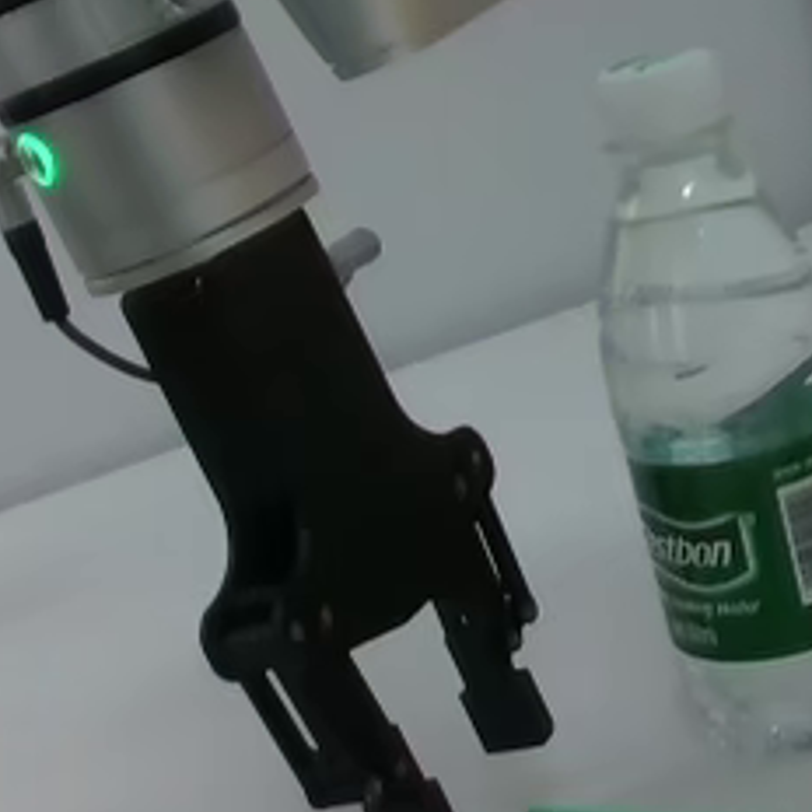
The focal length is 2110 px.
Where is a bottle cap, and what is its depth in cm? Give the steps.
Pixel: (659, 103)
Endpoints: (604, 114), (723, 85)
Size in the image = √((723 − 604)² + (114 − 85)²) = 122 px
Physical size ≈ 3.0 cm
Distance from the camera = focal length × physical size ÷ size in the image = 2110 × 3.0 ÷ 122 = 51.9 cm
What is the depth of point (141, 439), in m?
0.946
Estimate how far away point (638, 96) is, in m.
0.514
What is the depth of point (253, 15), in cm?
95.4
